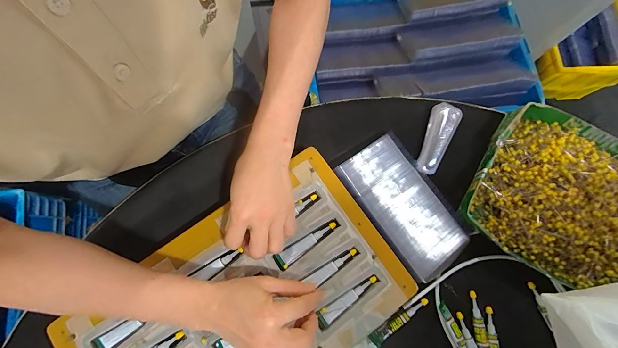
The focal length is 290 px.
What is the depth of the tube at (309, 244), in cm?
36.3
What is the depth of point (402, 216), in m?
0.381
